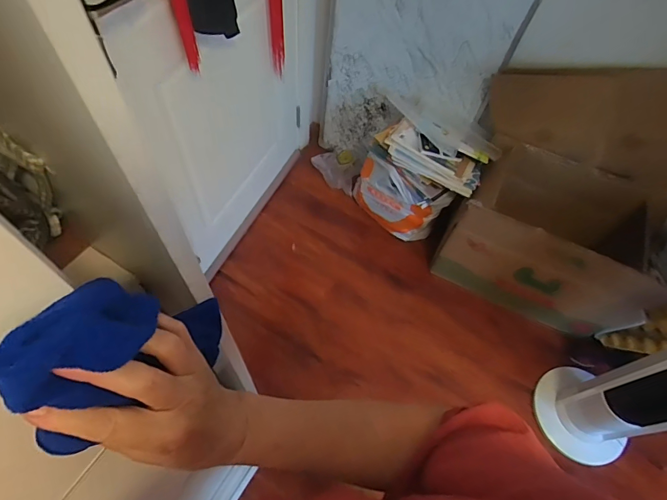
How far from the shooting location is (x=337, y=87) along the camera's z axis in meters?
1.59

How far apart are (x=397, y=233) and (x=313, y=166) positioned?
0.48 metres

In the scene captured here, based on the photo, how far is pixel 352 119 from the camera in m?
1.68

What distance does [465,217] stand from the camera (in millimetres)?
1288

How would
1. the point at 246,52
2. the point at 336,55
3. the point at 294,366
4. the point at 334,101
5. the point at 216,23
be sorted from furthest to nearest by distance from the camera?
the point at 334,101, the point at 336,55, the point at 294,366, the point at 246,52, the point at 216,23

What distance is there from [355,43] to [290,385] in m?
1.21

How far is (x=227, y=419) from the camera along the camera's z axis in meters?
0.31

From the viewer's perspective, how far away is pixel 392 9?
1.30 m

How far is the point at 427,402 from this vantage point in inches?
55.64

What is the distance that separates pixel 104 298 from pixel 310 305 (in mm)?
1310

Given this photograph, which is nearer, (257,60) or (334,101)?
(257,60)

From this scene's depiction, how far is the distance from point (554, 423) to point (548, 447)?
8.2 cm

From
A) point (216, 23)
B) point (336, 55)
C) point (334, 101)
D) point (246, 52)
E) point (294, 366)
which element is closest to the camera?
point (216, 23)

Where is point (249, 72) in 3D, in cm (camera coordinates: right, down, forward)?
(-25.5, -54.2, 123.0)

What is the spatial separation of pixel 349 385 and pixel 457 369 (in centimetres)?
39.1

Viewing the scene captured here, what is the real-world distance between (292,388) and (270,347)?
0.15 m

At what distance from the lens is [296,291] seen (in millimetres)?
1555

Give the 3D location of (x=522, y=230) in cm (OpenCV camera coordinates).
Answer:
(55.5, -5.8, 118.5)

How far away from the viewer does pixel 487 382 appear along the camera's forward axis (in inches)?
54.82

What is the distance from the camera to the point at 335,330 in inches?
59.75

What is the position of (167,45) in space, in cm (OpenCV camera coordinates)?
(-36.6, -45.2, 89.0)

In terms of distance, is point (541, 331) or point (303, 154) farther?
point (303, 154)

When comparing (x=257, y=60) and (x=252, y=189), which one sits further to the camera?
(x=252, y=189)
